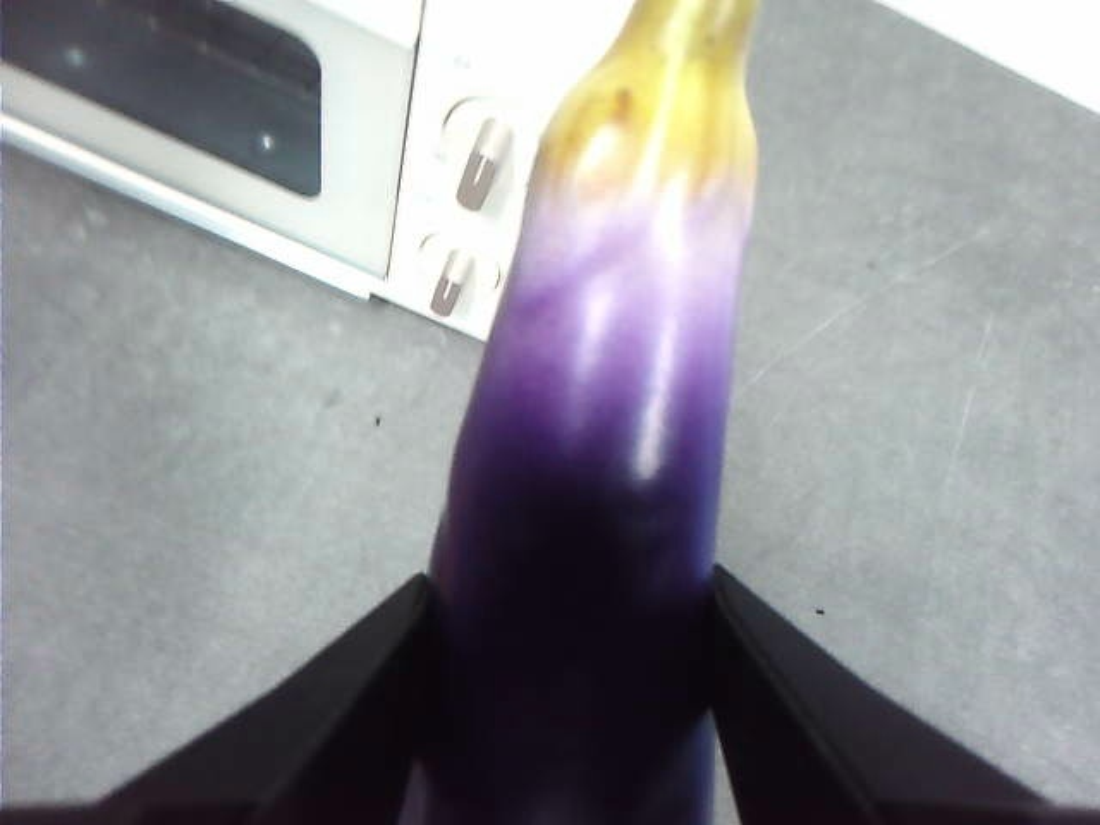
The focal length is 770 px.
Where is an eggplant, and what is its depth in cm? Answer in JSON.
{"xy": [605, 387], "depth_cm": 9.5}
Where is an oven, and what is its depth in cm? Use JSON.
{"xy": [370, 145], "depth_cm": 30.1}
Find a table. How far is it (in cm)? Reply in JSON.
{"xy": [174, 447], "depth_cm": 35.4}
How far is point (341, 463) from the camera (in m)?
0.374
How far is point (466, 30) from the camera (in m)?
0.238
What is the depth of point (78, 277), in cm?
37.3
